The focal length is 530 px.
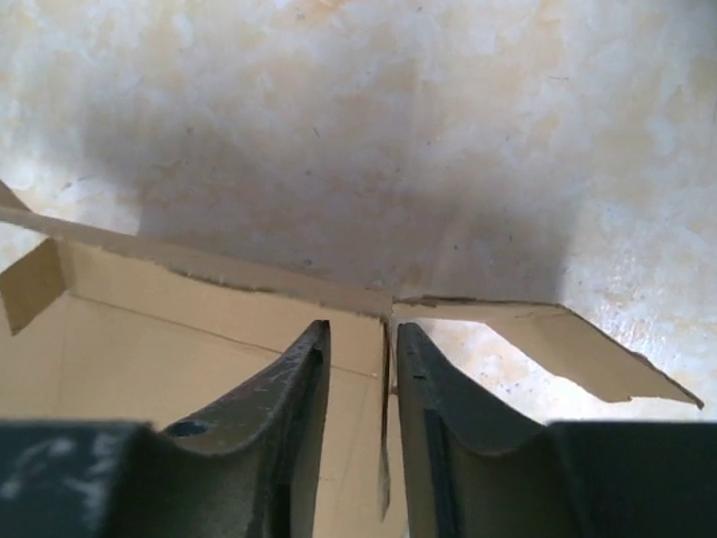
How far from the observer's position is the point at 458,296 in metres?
0.375

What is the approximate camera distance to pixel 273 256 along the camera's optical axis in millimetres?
409

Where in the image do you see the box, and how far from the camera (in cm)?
(143, 349), 44.7 cm

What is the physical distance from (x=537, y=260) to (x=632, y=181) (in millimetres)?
78

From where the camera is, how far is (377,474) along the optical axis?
397mm

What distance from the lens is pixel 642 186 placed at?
0.332 meters

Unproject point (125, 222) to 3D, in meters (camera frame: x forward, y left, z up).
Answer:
(0.440, 0.195, 0.039)

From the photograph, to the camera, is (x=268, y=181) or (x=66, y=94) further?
(x=66, y=94)

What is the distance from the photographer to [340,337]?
391mm

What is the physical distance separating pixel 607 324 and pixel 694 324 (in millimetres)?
53

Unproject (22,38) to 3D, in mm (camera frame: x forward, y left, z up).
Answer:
(442, 285, 196)

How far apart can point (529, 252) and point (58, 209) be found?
0.395 meters

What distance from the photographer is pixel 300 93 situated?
0.384m

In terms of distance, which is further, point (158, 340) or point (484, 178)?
point (158, 340)

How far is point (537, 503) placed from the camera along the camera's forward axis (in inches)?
1.28

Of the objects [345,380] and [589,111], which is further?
[345,380]

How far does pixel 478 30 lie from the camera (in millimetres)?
344

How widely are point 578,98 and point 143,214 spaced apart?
0.343 m
